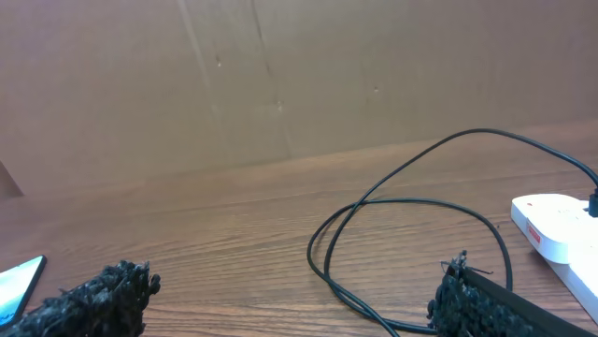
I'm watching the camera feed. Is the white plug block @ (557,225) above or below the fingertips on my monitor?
Above.
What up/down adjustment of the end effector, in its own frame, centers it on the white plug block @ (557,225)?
8.4 centimetres down.
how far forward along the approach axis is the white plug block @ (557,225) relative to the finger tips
14.8 centimetres.
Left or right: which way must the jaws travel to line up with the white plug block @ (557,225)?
Right.
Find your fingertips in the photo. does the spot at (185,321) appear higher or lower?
Lower.
